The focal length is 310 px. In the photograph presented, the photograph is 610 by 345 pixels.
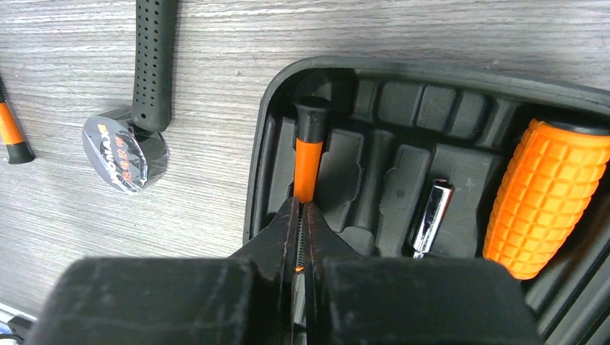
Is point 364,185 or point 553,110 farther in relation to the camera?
point 364,185

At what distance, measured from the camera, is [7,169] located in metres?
0.280

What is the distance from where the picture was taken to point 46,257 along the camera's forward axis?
1.057 feet

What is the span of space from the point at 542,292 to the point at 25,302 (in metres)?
0.529

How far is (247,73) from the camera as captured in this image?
165 millimetres

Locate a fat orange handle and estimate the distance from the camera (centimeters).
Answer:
(547, 195), 10.6 centimeters

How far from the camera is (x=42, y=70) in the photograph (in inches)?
8.49

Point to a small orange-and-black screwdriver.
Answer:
(308,154)

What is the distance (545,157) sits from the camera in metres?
0.104

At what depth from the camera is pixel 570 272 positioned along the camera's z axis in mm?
119

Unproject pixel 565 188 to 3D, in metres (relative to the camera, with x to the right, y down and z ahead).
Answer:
(0.086, 0.005, 0.103)

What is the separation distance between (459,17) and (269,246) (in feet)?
0.381

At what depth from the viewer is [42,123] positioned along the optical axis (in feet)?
0.783

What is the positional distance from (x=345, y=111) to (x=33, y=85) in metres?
0.235

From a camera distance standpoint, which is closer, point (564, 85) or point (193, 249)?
point (564, 85)

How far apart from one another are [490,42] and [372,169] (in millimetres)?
69

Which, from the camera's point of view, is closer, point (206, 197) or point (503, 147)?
point (503, 147)

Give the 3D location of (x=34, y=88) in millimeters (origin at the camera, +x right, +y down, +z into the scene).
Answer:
(-199, -63, 225)

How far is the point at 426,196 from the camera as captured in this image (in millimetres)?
134
